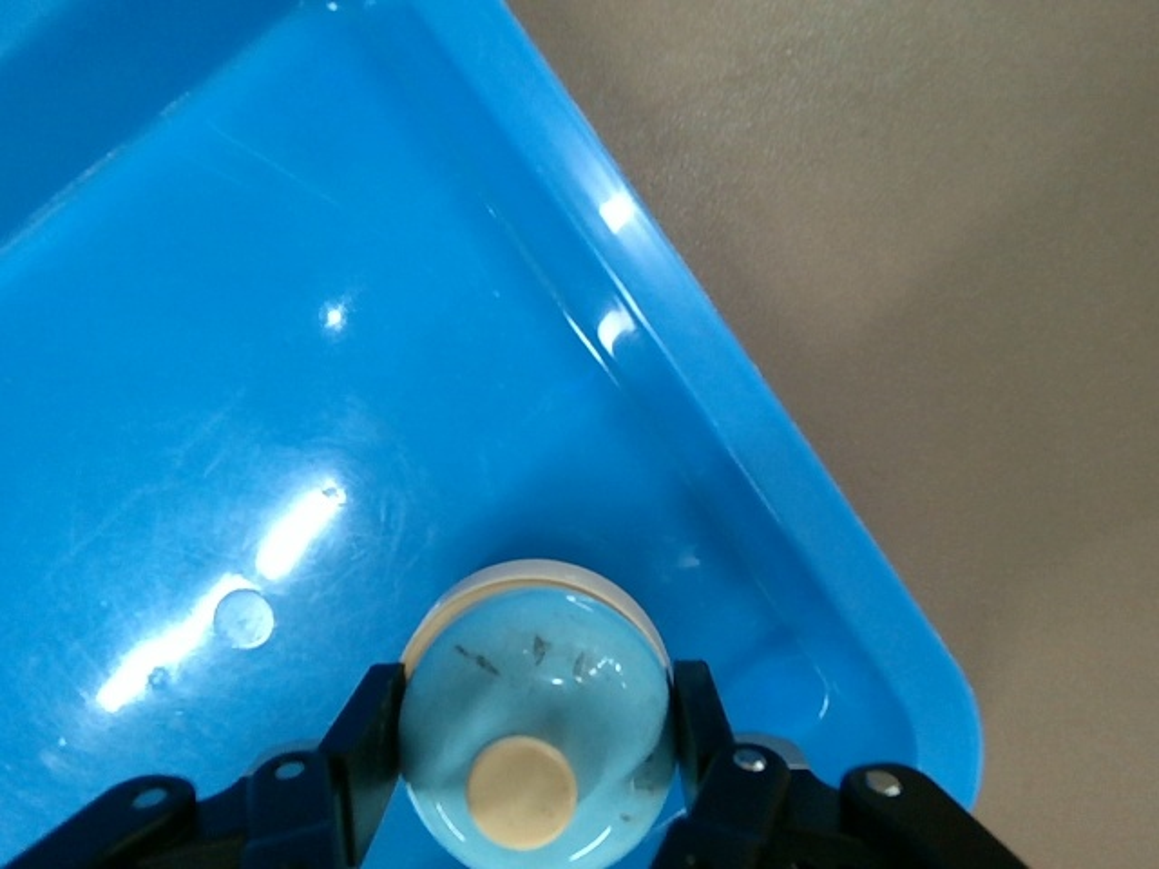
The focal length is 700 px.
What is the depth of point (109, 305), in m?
0.168
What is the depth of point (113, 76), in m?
0.150
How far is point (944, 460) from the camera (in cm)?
17.4
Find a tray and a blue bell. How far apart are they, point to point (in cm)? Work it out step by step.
Tray: pixel (763, 453), depth ≈ 14.2 cm
Blue bell: pixel (531, 699), depth ≈ 12.7 cm
Gap in the image plane ≈ 6.4 cm
Depth gap = 14.2 - 12.7 = 1.5 cm
Distance = √(gap in the image plane² + depth gap²) = √(6.4² + 1.5²) = 6.6 cm
